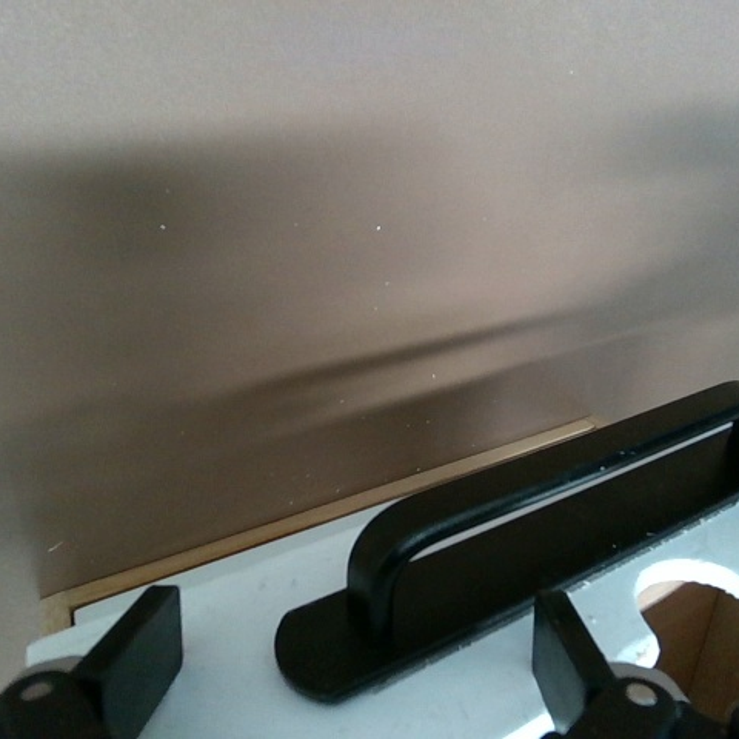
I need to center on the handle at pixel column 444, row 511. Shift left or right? I'd say right.
